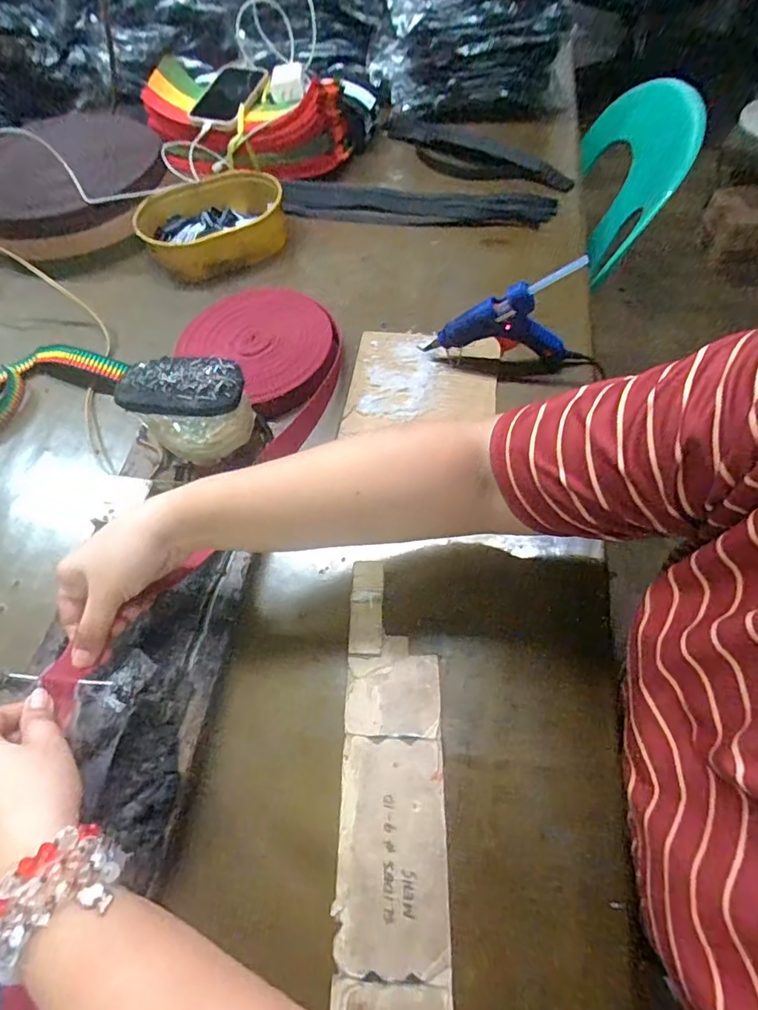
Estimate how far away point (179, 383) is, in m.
0.416
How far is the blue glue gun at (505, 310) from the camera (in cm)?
53.9
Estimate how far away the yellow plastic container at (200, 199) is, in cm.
69.3
